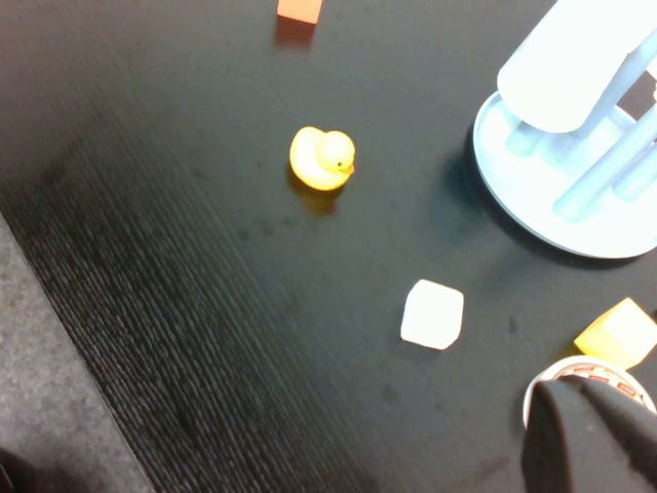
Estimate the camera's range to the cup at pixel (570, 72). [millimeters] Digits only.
428
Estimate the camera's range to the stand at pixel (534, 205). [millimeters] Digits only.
509
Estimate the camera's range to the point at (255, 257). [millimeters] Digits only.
431
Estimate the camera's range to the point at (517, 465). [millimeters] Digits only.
403
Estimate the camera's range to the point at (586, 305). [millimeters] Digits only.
478
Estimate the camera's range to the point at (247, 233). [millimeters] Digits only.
438
